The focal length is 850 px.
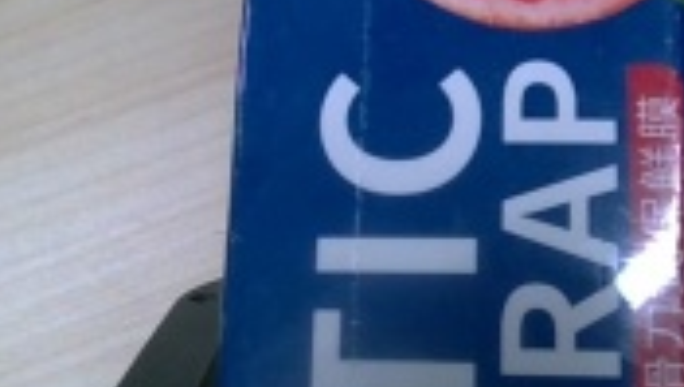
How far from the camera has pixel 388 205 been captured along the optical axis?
0.08 meters

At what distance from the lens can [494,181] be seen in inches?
2.98

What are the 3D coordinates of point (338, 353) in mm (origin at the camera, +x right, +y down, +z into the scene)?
(0, 14, 73)

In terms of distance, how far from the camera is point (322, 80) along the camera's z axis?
8.0cm

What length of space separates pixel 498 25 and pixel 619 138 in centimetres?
1.5

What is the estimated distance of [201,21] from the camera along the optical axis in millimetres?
218

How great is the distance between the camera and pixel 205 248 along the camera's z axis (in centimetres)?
20.9

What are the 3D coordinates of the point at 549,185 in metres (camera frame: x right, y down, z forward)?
(0.019, -0.001, 0.075)

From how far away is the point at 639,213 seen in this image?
2.93 inches

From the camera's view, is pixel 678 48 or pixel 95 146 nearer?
pixel 678 48

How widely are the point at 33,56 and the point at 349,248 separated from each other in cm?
16.1

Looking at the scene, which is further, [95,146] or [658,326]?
[95,146]

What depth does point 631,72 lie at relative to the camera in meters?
0.08

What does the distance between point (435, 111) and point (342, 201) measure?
0.039 ft

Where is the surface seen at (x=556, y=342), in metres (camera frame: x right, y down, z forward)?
(0.019, 0.013, 0.071)

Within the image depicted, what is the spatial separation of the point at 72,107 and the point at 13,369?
6.4cm

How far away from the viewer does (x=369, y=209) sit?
2.99 inches

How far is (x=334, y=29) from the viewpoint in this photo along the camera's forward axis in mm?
81

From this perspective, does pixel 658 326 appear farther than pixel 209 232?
No

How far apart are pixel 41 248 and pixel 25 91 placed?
3.8 centimetres

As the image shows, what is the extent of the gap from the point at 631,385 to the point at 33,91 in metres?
0.18
